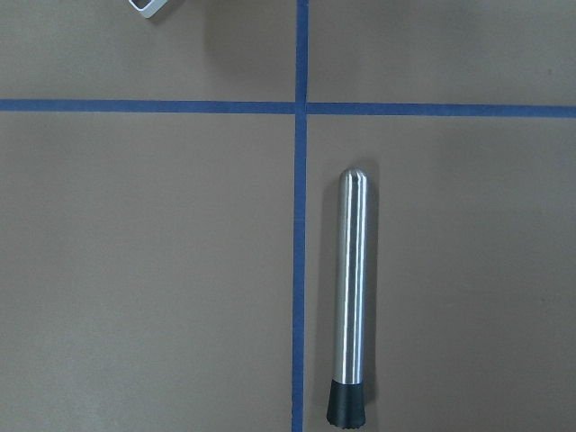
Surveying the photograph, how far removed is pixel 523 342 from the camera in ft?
1.17

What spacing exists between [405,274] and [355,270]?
43 mm

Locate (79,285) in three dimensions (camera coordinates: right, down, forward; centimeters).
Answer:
(-17.9, 5.8, 35.9)

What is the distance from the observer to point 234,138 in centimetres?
35.0

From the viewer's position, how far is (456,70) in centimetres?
34.4

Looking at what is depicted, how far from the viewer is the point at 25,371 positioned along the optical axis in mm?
364

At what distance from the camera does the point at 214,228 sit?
354mm

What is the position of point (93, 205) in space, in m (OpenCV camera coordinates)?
(-0.165, -0.011, 0.355)

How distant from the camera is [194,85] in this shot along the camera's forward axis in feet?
1.14

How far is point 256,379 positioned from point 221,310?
0.07 m

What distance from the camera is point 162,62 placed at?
0.35m

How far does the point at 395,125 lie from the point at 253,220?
14.3 centimetres

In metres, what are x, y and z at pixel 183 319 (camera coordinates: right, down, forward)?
(-0.090, 0.086, 0.359)

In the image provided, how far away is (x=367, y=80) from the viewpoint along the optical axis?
34.6 cm

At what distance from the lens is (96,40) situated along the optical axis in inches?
13.66

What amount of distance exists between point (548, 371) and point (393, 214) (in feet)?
0.62

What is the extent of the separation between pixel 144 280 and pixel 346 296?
172 mm

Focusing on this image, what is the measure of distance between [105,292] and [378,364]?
242 mm
